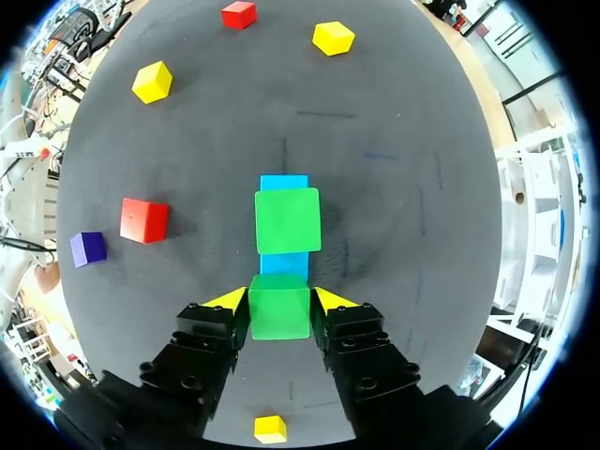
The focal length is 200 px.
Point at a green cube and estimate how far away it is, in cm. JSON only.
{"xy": [288, 213], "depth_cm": 9.0}
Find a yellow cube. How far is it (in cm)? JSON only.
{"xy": [153, 80], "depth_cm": 11.7}
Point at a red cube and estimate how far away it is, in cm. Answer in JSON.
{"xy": [144, 219], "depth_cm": 11.4}
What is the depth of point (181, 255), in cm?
14.4
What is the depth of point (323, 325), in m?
0.075
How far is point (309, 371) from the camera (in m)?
0.146
